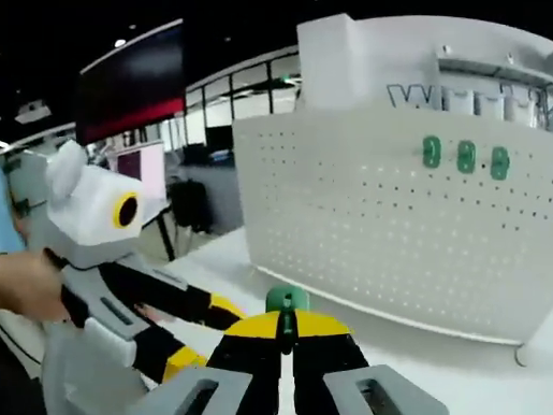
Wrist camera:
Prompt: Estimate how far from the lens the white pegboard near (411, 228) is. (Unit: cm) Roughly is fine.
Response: 30cm

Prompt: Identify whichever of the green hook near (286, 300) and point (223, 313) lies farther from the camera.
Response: point (223, 313)

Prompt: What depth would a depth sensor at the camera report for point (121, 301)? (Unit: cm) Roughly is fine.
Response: 10cm

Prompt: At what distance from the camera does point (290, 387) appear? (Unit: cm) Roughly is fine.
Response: 27cm

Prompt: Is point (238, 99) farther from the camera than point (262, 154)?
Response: yep

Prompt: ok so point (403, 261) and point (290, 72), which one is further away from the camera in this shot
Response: point (290, 72)

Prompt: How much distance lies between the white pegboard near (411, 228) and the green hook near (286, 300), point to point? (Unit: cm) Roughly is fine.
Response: 27cm

